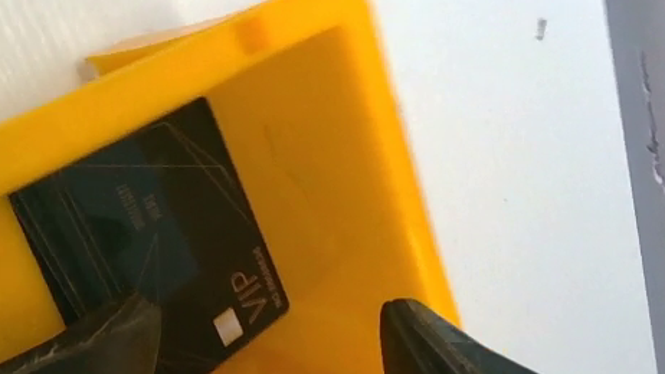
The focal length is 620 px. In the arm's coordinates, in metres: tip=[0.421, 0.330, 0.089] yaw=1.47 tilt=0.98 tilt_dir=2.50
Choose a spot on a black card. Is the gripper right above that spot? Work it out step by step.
Black card: pixel (161, 233)
Going straight down, the gripper lands at: (159, 276)
Error right in the image: about 0.001 m
Error up in the image: about 0.013 m
Image right, in the arm's axes = (cos(yaw), sin(yaw)) = (cos(1.47), sin(1.47)) = (0.101, 0.995)
Image up, in the arm's axes = (-sin(yaw), cos(yaw)) = (-0.995, 0.101)
Move = error right * image right + error up * image up = 0.001 * (0.101, 0.995) + 0.013 * (-0.995, 0.101) = (-0.013, 0.002) m
New position = tip + move = (0.421, 0.330) + (-0.013, 0.002) = (0.408, 0.332) m
Length of the move = sqrt((-0.013)^2 + 0.002^2) = 0.013 m
Lined up (within 0.02 m)? 0.013 < 0.02, so yes
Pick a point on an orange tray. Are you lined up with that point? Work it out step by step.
Orange tray: pixel (385, 104)
Going straight down, the gripper lands at: (159, 276)
Error right in the image: about 0.021 m
Error up in the image: about 0.048 m
Image right, in the arm's axes = (cos(yaw), sin(yaw)) = (cos(1.47), sin(1.47)) = (0.101, 0.995)
Image up, in the arm's axes = (-sin(yaw), cos(yaw)) = (-0.995, 0.101)
Move = error right * image right + error up * image up = 0.021 * (0.101, 0.995) + 0.048 * (-0.995, 0.101) = (-0.046, 0.026) m
New position = tip + move = (0.421, 0.330) + (-0.046, 0.026) = (0.375, 0.356) m
Length of the move = sqrt((-0.046)^2 + 0.026^2) = 0.053 m
Lined up (within 0.02 m)? 0.053 >= 0.02, so no
